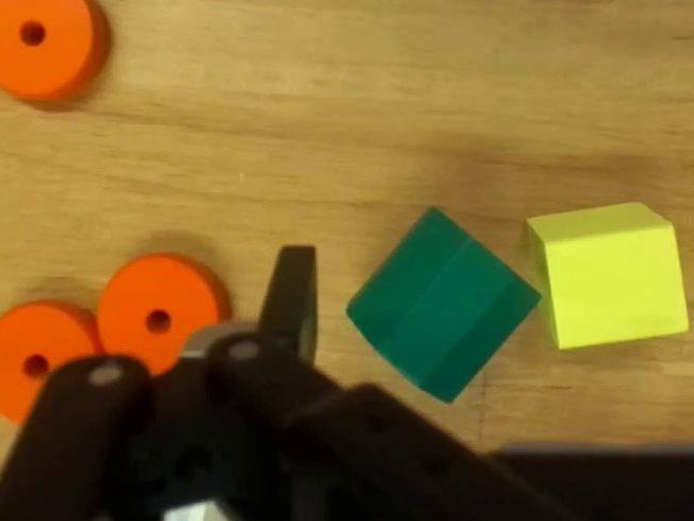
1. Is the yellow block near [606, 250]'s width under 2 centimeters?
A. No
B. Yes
A. No
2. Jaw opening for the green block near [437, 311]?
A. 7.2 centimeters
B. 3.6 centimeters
B. 3.6 centimeters
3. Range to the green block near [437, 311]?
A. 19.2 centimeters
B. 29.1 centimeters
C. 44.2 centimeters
A. 19.2 centimeters
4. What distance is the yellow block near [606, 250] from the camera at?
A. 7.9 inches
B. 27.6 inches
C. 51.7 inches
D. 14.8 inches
A. 7.9 inches
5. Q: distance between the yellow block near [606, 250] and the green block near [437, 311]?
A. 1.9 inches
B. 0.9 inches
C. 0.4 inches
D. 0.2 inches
A. 1.9 inches
